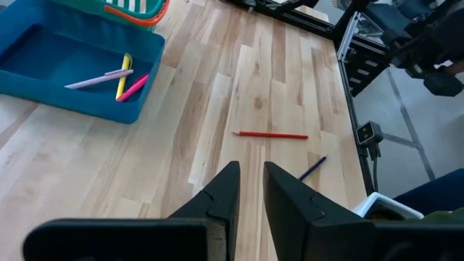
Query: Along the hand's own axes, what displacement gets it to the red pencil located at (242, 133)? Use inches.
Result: The hand-frame displacement from the fingertips to the red pencil located at (242, 133) is 0.3 in right, 4.3 in down and 13.6 in forward.
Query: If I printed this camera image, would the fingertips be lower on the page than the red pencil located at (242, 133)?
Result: Yes.
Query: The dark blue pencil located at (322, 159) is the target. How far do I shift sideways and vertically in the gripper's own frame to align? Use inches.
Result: The gripper should go 7.1 in right and 6.6 in down.
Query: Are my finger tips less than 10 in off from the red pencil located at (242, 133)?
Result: No
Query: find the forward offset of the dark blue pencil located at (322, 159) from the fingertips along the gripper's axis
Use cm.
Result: Still 35.5 cm.
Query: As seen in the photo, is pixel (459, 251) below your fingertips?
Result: Yes.
